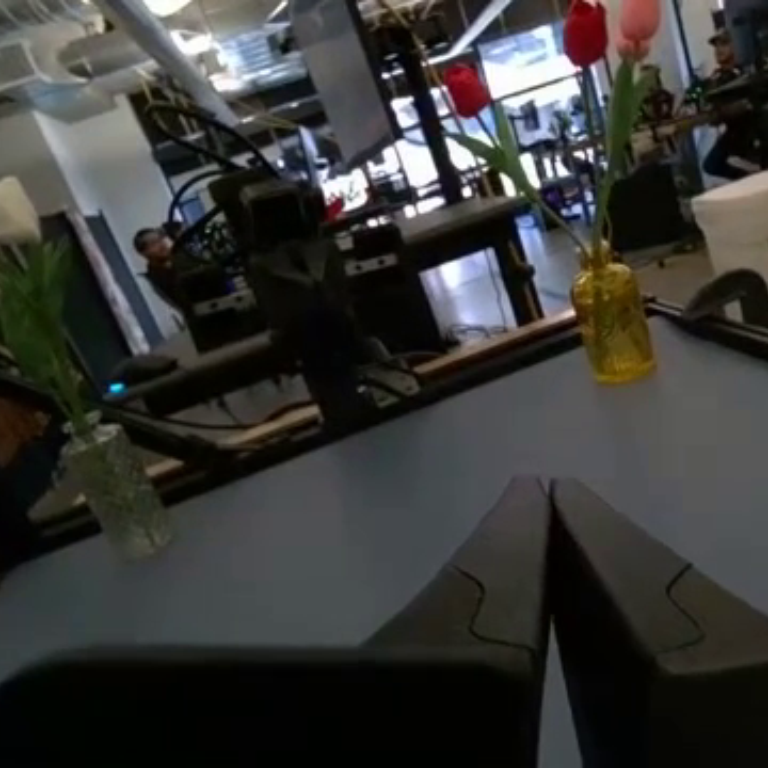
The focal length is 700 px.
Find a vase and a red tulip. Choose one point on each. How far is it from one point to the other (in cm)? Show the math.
Vase: pixel (609, 301), depth ≈ 63.9 cm
Red tulip: pixel (466, 86), depth ≈ 60.5 cm
Gap in the image plane ≈ 22.7 cm
Depth gap = 63.9 − 60.5 = 3.4 cm
Distance = √(gap in the image plane² + depth gap²) = √(22.7² + 3.4²) = 23.0 cm
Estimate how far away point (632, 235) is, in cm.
487.7
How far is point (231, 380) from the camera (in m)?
1.109
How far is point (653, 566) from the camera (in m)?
0.074
